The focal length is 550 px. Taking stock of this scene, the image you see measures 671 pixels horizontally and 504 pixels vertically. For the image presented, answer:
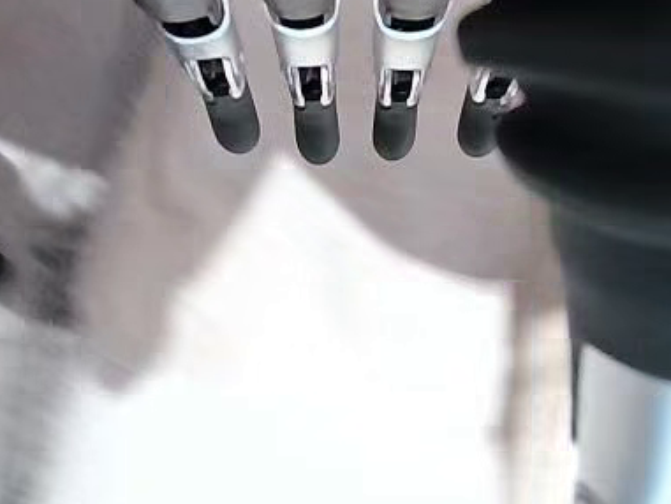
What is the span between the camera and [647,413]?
0.111m

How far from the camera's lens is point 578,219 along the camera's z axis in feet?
0.254

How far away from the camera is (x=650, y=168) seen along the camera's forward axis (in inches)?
2.61

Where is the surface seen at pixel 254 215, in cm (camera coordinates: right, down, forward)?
(-5.2, -2.3, 35.6)

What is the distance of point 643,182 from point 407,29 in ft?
0.285

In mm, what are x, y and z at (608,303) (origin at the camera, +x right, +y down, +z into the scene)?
(46, 9, 93)

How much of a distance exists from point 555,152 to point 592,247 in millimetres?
16

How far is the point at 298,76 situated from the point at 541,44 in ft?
0.326

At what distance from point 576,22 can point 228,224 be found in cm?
31.2

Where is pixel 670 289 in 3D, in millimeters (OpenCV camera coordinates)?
(48, 6, 82)

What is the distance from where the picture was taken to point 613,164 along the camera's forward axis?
0.069 meters

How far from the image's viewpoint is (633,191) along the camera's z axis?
0.223 feet

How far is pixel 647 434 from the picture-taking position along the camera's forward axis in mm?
114

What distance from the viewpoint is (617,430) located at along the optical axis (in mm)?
120

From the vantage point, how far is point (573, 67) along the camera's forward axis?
66 mm

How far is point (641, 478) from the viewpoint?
0.121 metres

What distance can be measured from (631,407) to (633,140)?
0.229 ft
